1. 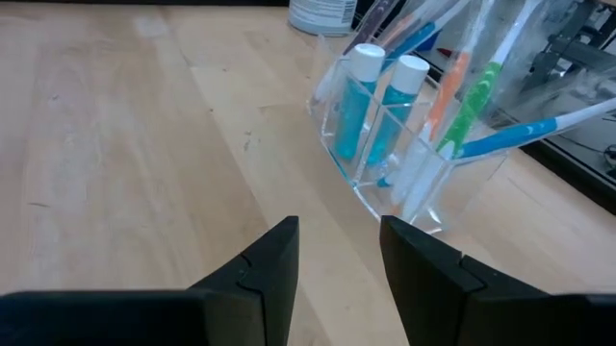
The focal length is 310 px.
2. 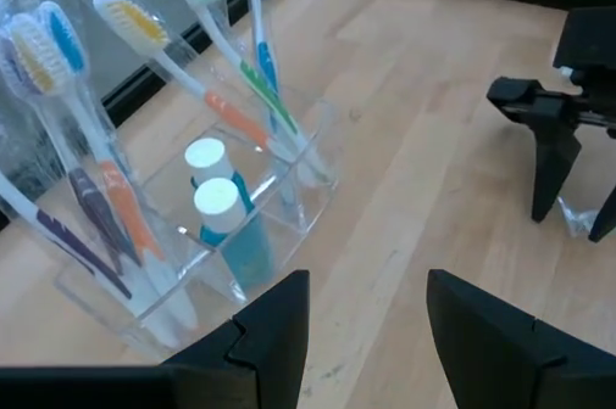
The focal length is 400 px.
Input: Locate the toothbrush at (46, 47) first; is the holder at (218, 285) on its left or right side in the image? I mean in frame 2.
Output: right
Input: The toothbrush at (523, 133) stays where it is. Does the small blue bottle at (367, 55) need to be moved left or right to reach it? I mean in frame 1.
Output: right
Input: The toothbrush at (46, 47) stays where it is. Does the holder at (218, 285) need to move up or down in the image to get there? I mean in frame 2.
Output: up
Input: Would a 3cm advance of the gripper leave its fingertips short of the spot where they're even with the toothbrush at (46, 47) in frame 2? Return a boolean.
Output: true
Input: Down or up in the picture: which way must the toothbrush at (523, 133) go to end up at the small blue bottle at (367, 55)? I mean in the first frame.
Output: up
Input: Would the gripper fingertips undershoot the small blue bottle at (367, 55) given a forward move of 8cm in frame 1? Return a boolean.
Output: true
